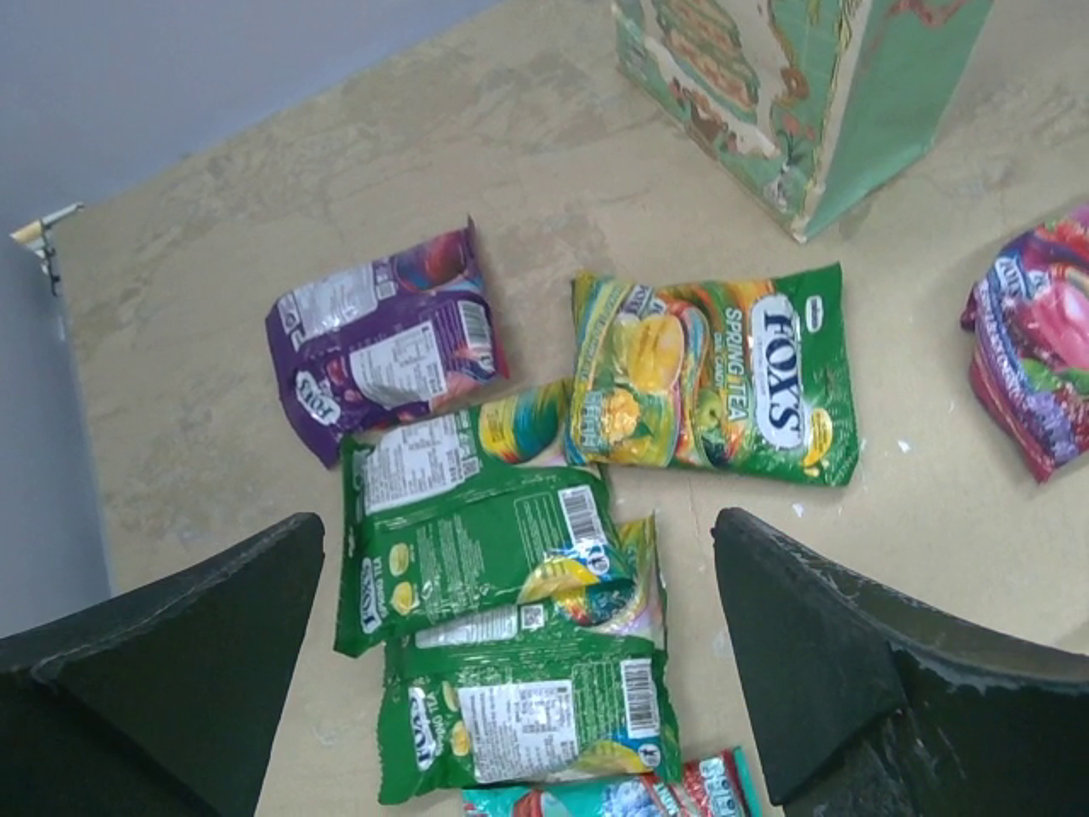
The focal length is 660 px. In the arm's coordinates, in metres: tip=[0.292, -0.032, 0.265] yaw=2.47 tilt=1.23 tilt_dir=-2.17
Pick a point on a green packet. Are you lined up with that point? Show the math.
Green packet: pixel (547, 690)
Where the gripper would land if it went straight down: (610, 619)
Offset right in the image ≈ -0.032 m
Offset up in the image ≈ -0.035 m
Image right, in the arm's axes = (cos(yaw), sin(yaw)) = (cos(2.47), sin(2.47)) = (-0.783, 0.622)
Image up, in the arm's axes = (-sin(yaw), cos(yaw)) = (-0.622, -0.783)
Move = offset right × image right + offset up × image up = -0.032 × (-0.783, 0.622) + (-0.035) × (-0.622, -0.783) = (0.047, 0.008) m
Goal = tip + move = (0.292, -0.032) + (0.047, 0.008) = (0.339, -0.024) m
Distance to move = √(0.047² + 0.008²) = 0.048 m
Lined up (within 0.02 m)? 0.048 ≥ 0.02, so no
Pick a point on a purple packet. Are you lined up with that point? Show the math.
Purple packet: pixel (376, 344)
Where the gripper would land if it went straight down: (610, 619)
Offset right in the image ≈ -0.143 m
Offset up in the image ≈ 0.171 m
Image right, in the arm's axes = (cos(yaw), sin(yaw)) = (cos(2.47), sin(2.47)) = (-0.783, 0.622)
Image up, in the arm's axes = (-sin(yaw), cos(yaw)) = (-0.622, -0.783)
Move = offset right × image right + offset up × image up = -0.143 × (-0.783, 0.622) + 0.171 × (-0.622, -0.783) = (0.006, -0.223) m
Goal = tip + move = (0.292, -0.032) + (0.006, -0.223) = (0.298, -0.255) m
Distance to move = √(0.006² + (-0.223)²) = 0.223 m
Lined up (within 0.02 m)? 0.223 ≥ 0.02, so no
